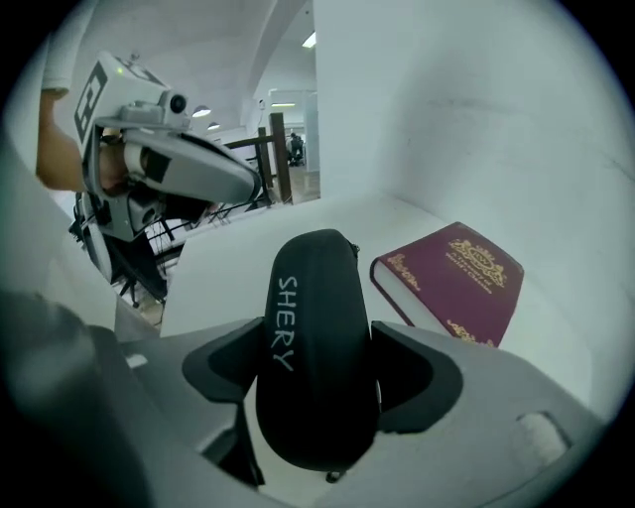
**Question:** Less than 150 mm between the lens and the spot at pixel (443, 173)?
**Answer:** no

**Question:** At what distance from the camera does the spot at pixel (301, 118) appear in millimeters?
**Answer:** It's about 3495 mm away.

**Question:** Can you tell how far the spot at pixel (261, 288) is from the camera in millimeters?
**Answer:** Somewhere near 198 mm.

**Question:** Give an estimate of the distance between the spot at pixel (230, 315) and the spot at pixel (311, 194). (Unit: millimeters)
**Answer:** Straight line: 2711 mm.

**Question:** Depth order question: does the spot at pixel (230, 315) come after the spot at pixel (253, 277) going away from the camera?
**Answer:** no

